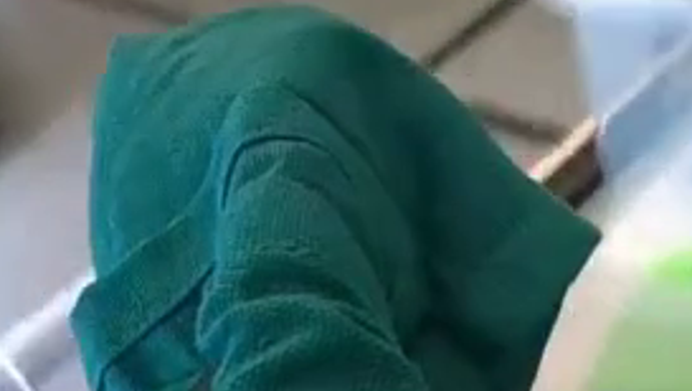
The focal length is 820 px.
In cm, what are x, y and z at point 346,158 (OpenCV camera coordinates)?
(0.0, -0.5, 11.0)

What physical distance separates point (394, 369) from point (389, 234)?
1.29 inches

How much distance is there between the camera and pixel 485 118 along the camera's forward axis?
2.062 m

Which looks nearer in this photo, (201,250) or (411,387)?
(411,387)

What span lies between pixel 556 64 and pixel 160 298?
83.56 inches

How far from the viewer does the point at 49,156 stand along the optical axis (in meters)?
2.625

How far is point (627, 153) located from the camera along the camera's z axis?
41.1 centimetres

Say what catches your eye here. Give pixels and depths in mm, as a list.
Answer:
- dark green towel (305, 300): 85 mm

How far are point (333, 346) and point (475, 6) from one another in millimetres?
2494

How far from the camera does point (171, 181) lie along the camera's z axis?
0.126 meters

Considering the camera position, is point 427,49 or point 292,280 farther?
point 427,49

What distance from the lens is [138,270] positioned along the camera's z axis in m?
0.122

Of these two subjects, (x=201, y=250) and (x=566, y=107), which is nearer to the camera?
(x=201, y=250)

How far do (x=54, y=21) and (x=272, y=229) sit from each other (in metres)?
3.753

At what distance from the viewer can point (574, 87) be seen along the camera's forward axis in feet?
6.713

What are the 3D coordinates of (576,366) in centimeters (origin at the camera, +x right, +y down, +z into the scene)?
(10.1, 7.6, 37.5)

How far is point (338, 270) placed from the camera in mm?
91

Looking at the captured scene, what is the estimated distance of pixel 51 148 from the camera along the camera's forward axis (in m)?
2.650
